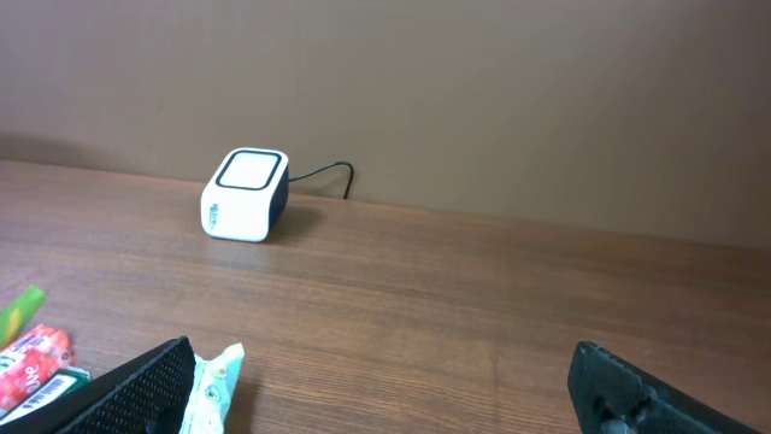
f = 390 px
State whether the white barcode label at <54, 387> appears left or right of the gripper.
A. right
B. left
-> B. left
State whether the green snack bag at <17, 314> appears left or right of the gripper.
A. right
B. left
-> B. left
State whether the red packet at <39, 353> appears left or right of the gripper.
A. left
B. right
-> A. left
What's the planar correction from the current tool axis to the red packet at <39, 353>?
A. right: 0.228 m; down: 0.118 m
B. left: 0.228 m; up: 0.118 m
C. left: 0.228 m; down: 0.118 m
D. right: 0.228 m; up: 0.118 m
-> C. left: 0.228 m; down: 0.118 m
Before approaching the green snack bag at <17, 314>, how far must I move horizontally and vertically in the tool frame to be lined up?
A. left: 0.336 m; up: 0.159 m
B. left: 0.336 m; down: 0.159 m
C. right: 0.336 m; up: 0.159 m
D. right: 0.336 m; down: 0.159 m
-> B. left: 0.336 m; down: 0.159 m
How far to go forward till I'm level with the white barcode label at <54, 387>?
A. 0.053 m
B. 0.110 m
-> B. 0.110 m
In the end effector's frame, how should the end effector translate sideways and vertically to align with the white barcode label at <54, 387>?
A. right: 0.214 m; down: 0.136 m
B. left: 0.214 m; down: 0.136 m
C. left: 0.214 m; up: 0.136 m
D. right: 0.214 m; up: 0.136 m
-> B. left: 0.214 m; down: 0.136 m
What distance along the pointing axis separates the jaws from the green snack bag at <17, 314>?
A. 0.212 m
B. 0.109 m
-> A. 0.212 m
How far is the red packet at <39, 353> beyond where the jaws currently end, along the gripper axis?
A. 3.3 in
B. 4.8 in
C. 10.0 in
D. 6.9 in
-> B. 4.8 in
